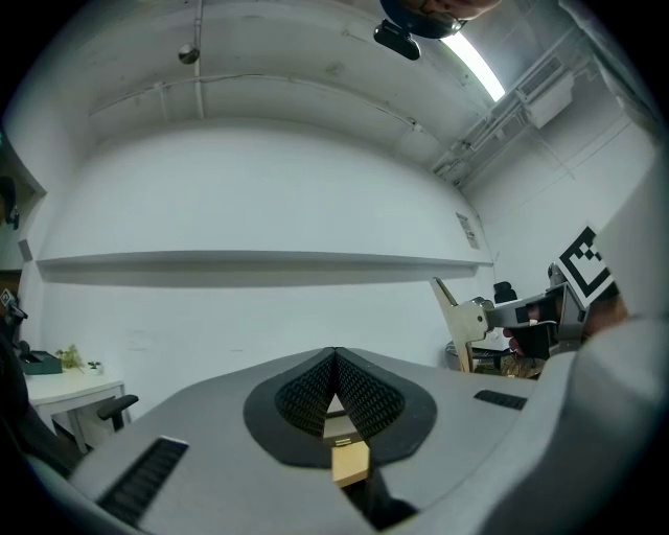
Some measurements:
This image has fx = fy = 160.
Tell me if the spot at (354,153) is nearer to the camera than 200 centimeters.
yes

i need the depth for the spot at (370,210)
117.5 centimeters

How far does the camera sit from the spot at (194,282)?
74.1 centimeters

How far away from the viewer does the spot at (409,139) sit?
163.7 centimeters

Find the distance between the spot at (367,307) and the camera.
105.2 centimeters

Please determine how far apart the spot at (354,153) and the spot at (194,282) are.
182.0 centimeters

